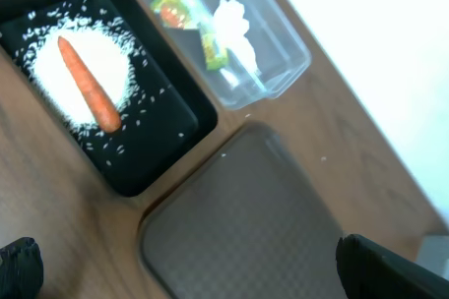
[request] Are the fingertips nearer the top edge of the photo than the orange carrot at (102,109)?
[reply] no
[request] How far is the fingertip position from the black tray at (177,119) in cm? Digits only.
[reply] 37.3
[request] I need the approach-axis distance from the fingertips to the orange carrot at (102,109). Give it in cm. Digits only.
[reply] 29.2
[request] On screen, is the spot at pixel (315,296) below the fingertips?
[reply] yes
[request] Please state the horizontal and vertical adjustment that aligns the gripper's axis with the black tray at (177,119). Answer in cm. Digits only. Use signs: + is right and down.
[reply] -1.4, 10.4
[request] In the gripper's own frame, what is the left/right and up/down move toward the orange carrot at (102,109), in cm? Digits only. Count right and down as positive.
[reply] -10.1, 6.5
